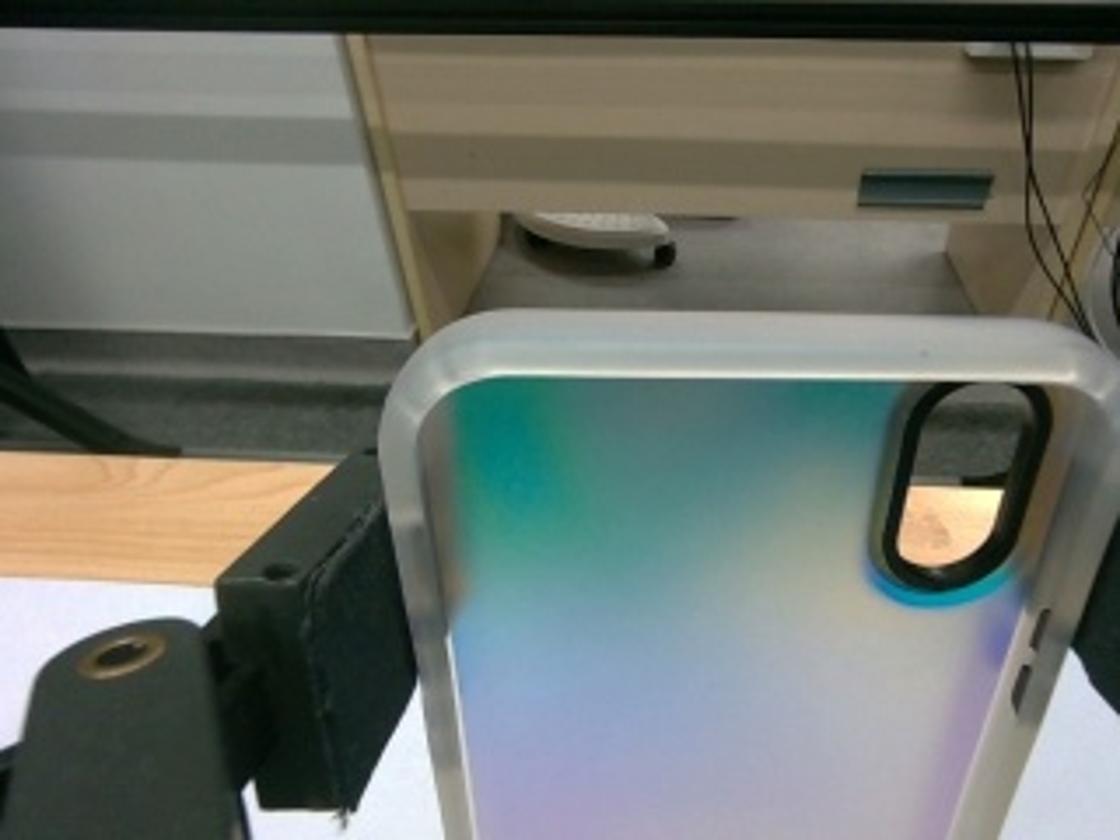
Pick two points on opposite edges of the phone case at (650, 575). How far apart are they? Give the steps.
True size ≈ 6.9 cm
Edge pixels: (404, 575), (1090, 575)
Size in pixels = 1090 − 404 = 686 px
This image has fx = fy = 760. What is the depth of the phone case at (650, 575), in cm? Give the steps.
Depth = focal length × true size ÷ size in pixels = 760 × 6.9 ÷ 686 = 7.6 cm
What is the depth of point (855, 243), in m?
1.980
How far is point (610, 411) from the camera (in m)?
0.065
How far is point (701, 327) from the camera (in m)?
0.062
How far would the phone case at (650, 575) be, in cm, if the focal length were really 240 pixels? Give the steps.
Depth = focal length × true size ÷ size in pixels = 240 × 6.9 ÷ 686 = 2.4 cm
